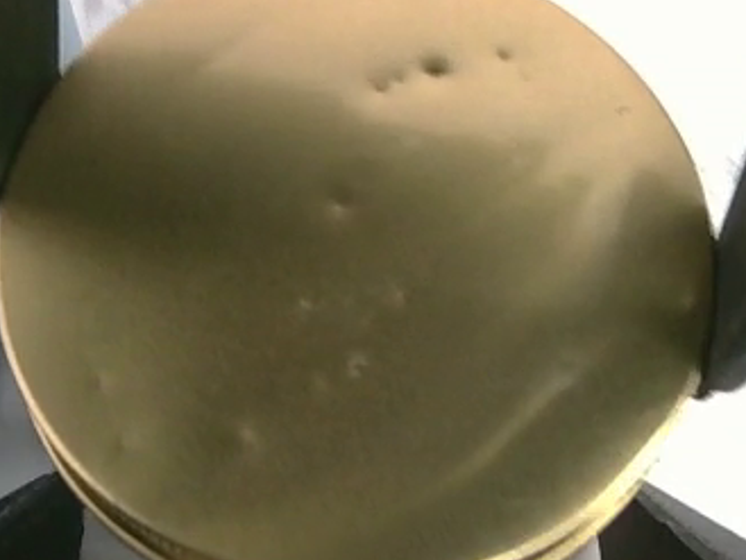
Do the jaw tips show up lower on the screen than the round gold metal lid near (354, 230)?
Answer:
Yes.
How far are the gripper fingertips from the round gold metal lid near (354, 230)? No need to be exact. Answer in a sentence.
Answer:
It measures 6 cm.
